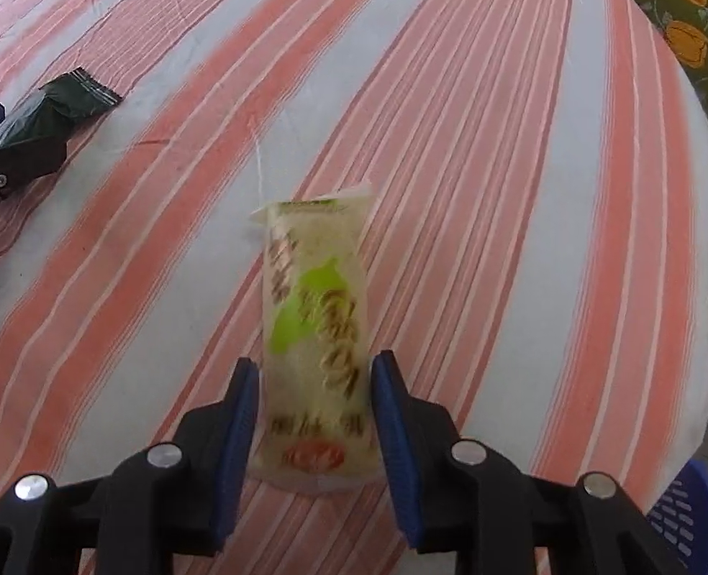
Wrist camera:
What is the true 3D distance from the spot at (142, 236) to the spot at (520, 403)?
A) 148 millimeters
B) 79 millimeters
A)
If I'm looking through this camera, how far away is the spot at (616, 367)?
A) 71 millimeters
B) 262 millimeters
C) 136 millimeters
C)
Given the spot at (71, 449) and the spot at (142, 236), return the one farther from the camera.
A) the spot at (142, 236)
B) the spot at (71, 449)
A)
For this image, determine the depth of the spot at (169, 136).
A) 346 millimeters
B) 173 millimeters
B)
camera distance: the spot at (198, 561) less than the spot at (565, 190)?
A) Yes
B) No
A)
